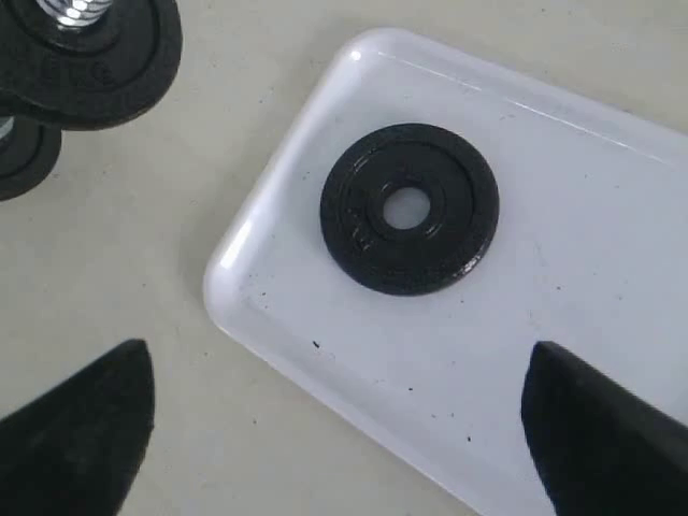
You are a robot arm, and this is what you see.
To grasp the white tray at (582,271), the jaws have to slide right.
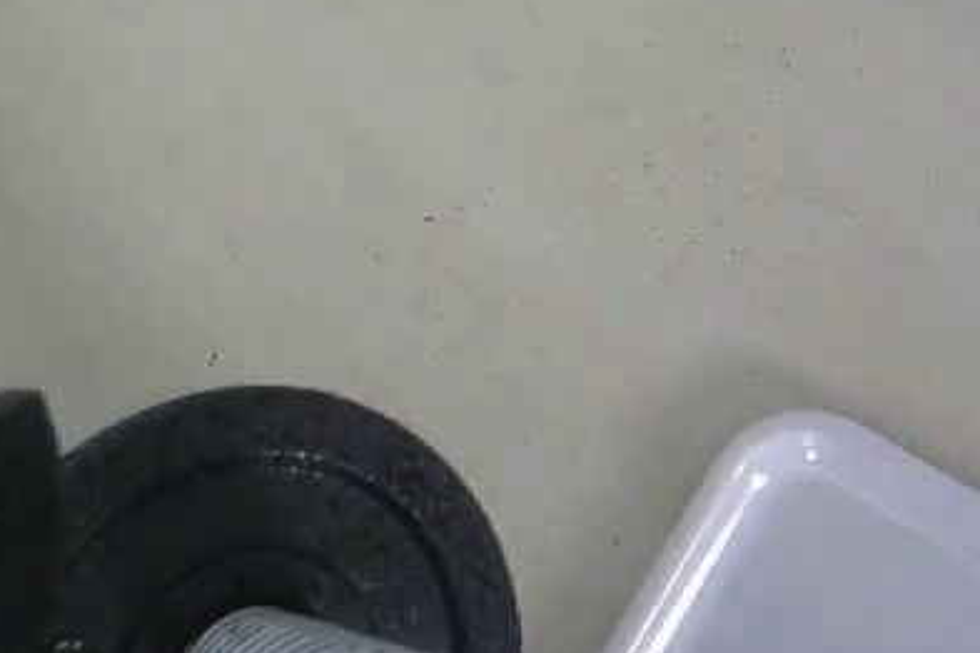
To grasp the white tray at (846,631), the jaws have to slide right.
